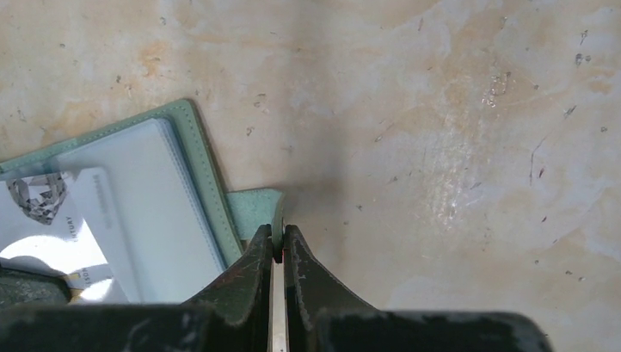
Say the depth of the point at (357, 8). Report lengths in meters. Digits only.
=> 0.137
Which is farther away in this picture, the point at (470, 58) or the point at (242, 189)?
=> point at (242, 189)
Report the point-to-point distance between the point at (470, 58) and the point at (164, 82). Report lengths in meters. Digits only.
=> 0.119
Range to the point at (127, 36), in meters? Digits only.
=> 0.149
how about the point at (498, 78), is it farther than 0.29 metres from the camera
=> nope
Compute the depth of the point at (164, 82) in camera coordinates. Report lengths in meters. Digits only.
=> 0.151
